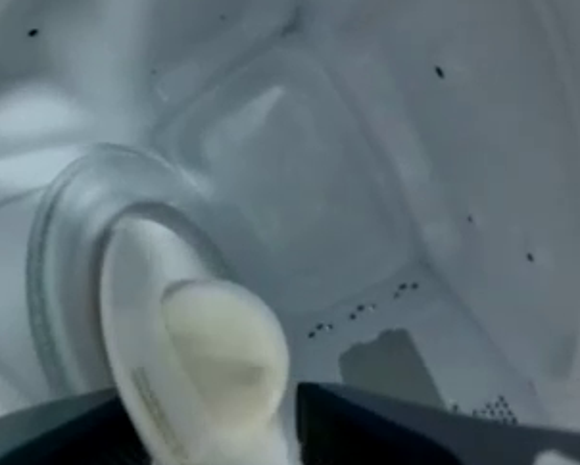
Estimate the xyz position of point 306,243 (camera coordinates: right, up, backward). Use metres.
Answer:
(0.018, -0.012, -0.323)

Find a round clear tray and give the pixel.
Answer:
[70,258]

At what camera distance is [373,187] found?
0.996 ft

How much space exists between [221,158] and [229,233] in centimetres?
8.1

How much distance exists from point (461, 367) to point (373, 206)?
17.2 cm

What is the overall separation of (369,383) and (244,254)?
0.181m

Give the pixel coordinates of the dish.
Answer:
(196, 373)

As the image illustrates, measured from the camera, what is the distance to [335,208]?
1.024 ft

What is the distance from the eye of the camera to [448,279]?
285 mm

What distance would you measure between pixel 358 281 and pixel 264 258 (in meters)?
0.114

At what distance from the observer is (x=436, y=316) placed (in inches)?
10.93

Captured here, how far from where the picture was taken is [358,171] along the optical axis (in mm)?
298

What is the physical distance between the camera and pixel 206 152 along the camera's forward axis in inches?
11.21

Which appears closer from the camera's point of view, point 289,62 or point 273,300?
point 289,62

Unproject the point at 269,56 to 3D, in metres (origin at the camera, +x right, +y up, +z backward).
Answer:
(-0.013, 0.167, -0.254)

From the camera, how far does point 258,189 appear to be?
302 mm

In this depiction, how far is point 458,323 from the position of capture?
0.839ft
